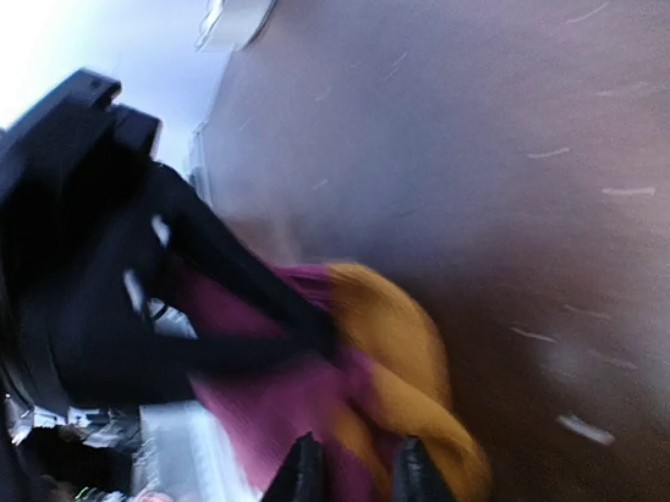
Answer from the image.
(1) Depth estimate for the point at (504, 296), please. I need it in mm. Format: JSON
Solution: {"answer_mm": 92}
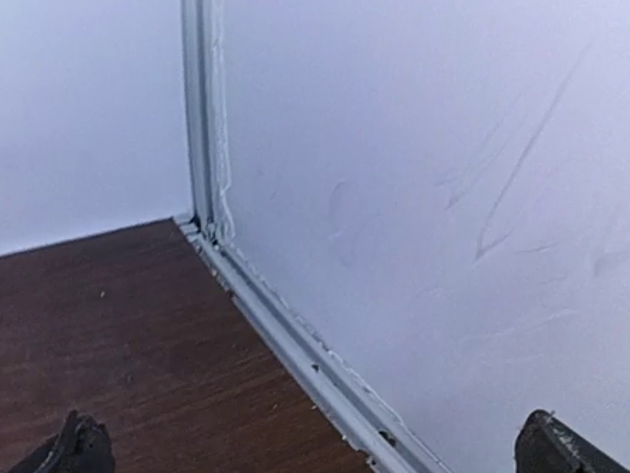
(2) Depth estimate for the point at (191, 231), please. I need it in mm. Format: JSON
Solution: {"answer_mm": 560}
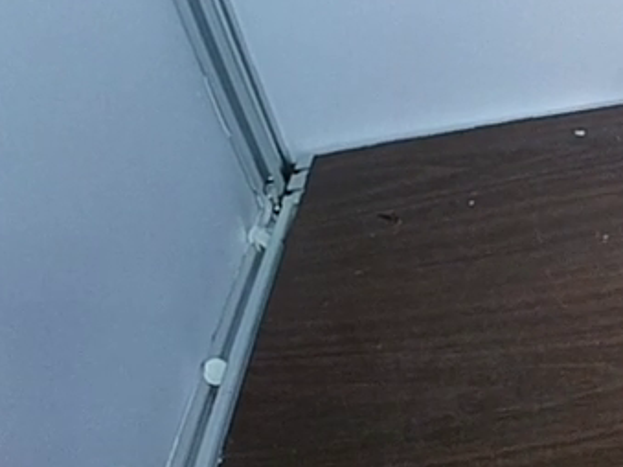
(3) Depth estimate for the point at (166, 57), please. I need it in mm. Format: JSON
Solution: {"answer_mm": 400}
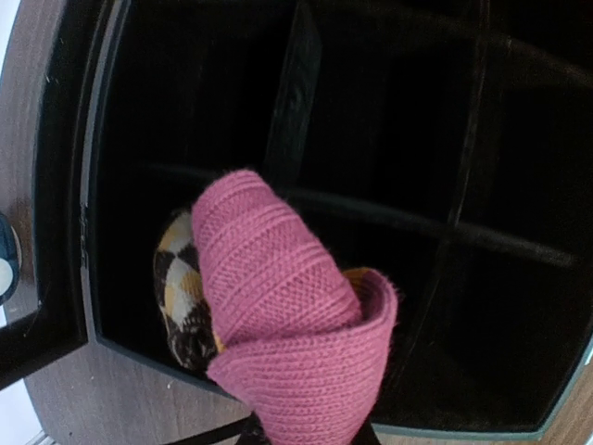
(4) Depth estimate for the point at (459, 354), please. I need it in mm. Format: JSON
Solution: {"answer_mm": 166}
